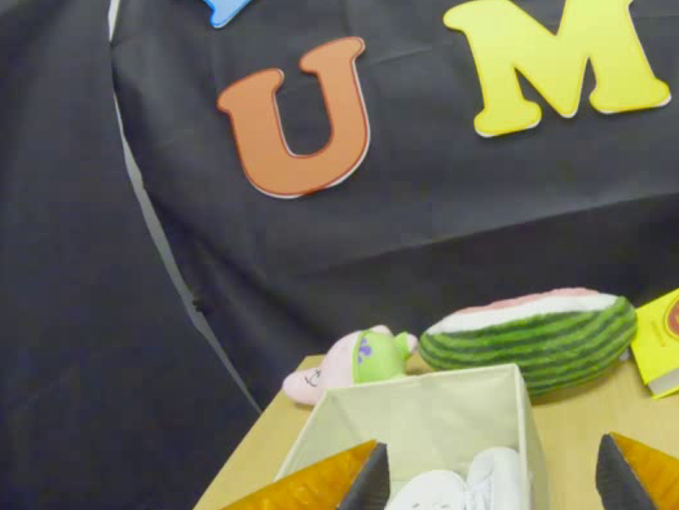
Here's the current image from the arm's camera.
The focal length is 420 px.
Work out whether the watermelon slice toy located at (x=538, y=333) or the spot at pixel (x=203, y=84) is the more distant one. Tell me briefly.
The spot at pixel (x=203, y=84), I'd say.
Which is closer to where the photo was taken from, the spot at pixel (x=415, y=223) or the storage box located at (x=435, y=417)? Tell me briefly.
Going with the storage box located at (x=435, y=417).
Give me the range from the camera to the spot at pixel (x=391, y=44). Tell me briefly.
Its depth is about 67.7 cm.
Based on this photo, what's the distance between the spot at pixel (x=559, y=113) and the watermelon slice toy located at (x=538, y=333)? Tell me briefly.
That's roughly 44.4 cm.
Depth reading at the spot at pixel (x=238, y=378)? Tell me briefly.
106.5 cm or so.
Say which is nearer to the lens: the spot at pixel (x=559, y=113) or the spot at pixel (x=398, y=284). Tell me briefly.
The spot at pixel (x=559, y=113), I think.
